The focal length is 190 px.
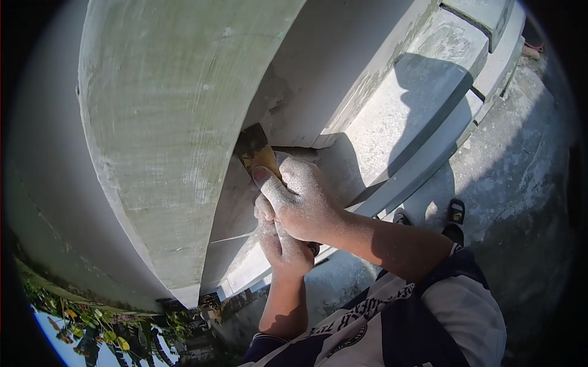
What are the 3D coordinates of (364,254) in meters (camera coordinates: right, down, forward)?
(0.084, 0.083, 0.205)

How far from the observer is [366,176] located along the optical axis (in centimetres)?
25.3

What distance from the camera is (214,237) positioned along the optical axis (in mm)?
370

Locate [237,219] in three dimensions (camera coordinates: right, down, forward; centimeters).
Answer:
(-10.8, 6.5, 34.1)

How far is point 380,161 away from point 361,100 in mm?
87

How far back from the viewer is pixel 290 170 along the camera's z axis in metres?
0.192

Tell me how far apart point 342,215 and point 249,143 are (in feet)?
0.417

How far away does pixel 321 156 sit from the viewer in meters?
0.306

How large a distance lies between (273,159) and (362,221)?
12.6 centimetres

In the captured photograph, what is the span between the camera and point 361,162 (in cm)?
25.8

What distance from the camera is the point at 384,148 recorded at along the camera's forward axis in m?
0.228

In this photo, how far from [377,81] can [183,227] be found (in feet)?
0.900

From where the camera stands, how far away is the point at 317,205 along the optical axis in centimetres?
18.1

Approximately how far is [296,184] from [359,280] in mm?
1632

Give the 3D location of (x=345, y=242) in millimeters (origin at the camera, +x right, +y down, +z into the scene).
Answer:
(58, 66, 200)

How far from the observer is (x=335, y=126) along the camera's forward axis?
0.825 ft

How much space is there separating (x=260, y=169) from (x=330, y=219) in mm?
90

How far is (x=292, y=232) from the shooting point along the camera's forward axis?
0.184 meters
